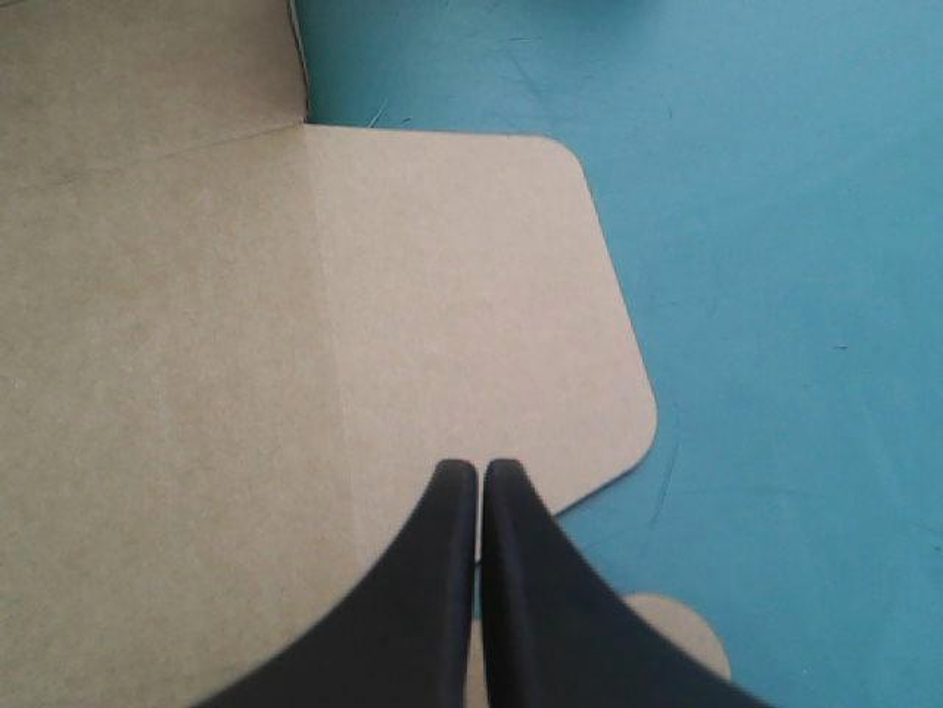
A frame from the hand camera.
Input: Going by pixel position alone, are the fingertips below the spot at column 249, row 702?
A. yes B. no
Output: B
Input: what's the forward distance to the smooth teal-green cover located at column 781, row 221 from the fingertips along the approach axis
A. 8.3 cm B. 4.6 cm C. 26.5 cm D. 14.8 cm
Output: D
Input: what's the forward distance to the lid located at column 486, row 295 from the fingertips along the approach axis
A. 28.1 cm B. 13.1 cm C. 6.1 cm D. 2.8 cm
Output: B
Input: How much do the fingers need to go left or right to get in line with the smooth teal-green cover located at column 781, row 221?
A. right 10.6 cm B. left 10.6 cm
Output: A
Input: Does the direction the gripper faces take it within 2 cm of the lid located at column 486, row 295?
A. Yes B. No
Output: A
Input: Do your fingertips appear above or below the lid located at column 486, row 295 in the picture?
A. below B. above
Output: A
